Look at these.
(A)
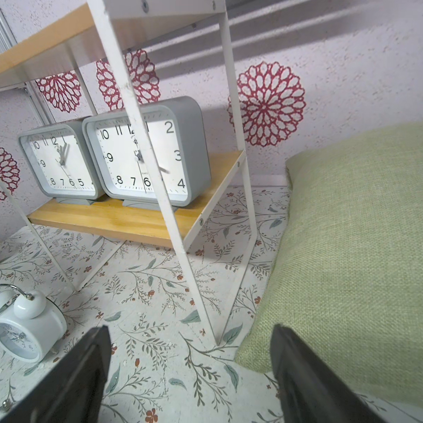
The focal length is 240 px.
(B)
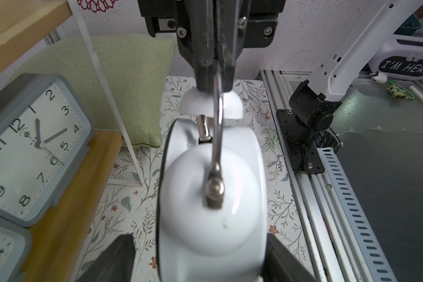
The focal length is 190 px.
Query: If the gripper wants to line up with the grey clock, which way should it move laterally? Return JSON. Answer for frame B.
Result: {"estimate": "left"}
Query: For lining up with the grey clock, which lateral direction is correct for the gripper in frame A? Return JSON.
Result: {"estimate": "left"}
